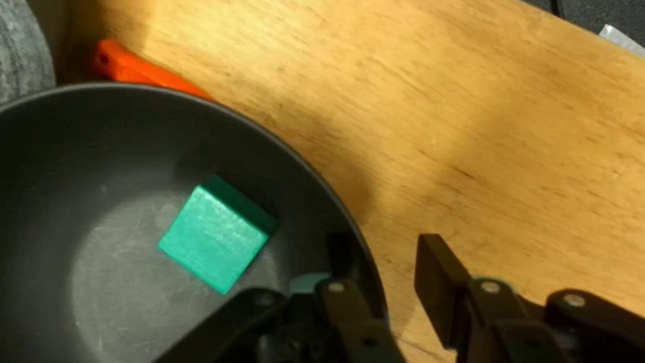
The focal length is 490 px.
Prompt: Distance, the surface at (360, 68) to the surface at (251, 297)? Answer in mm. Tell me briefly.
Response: Straight line: 117 millimetres.

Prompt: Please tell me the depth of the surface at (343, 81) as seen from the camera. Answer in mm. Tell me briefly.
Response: Somewhere near 204 millimetres.

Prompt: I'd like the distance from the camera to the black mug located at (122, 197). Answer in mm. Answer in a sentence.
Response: This photo doesn't show any black mug.

